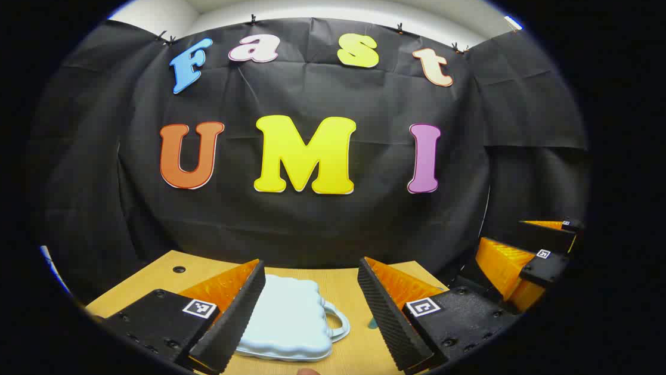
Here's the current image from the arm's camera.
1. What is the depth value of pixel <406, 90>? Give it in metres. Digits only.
0.655
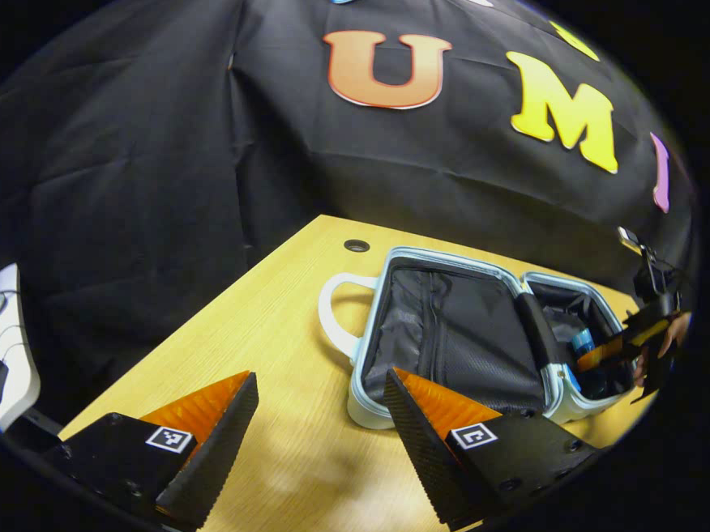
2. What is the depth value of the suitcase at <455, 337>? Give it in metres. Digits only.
0.279
